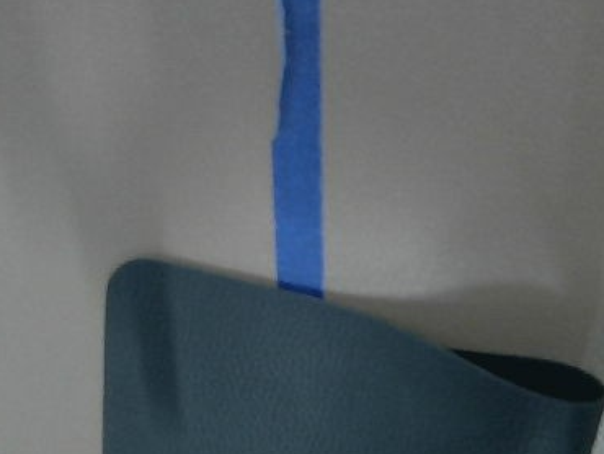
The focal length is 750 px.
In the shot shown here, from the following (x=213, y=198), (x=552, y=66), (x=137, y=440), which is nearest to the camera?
(x=552, y=66)

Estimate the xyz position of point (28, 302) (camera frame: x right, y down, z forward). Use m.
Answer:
(-0.065, 0.018, 0.177)

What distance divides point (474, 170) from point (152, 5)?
0.225ft

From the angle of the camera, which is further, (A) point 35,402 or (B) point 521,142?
(A) point 35,402

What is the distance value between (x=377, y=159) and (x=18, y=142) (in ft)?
0.25

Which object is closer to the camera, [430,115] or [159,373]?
[430,115]

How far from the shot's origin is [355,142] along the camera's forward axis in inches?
5.72

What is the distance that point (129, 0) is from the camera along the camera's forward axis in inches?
5.71

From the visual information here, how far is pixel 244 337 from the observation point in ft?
0.53

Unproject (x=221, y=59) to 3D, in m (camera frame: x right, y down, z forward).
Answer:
(-0.015, -0.032, 0.145)

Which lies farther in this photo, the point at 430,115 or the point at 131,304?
the point at 131,304

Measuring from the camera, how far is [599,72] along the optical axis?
0.13 meters

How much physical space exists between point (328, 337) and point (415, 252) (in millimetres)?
25

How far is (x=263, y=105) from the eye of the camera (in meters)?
0.15

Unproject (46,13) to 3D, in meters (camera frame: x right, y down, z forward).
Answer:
(-0.051, -0.042, 0.150)

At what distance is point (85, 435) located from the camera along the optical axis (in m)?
0.19

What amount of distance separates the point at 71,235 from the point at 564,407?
0.11m

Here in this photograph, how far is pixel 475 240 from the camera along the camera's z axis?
0.482 ft

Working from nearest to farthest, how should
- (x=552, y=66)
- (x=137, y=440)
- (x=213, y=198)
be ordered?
(x=552, y=66) < (x=213, y=198) < (x=137, y=440)

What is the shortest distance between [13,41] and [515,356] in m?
0.12

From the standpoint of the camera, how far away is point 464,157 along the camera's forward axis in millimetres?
142

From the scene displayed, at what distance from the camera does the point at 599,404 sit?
0.14 meters

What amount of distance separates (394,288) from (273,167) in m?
0.04
